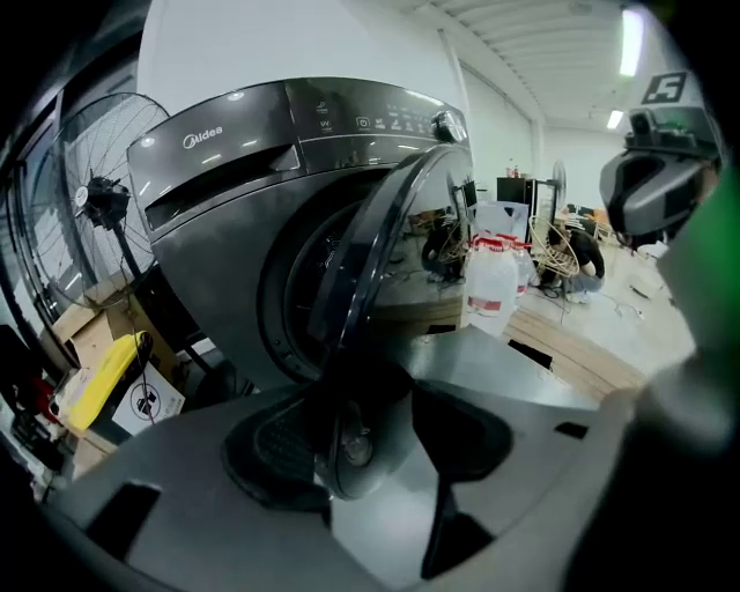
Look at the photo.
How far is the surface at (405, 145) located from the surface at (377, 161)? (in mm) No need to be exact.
61
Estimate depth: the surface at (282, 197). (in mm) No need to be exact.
172
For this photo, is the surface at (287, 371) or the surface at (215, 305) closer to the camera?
surface at (215, 305)
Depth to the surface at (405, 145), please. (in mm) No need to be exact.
213
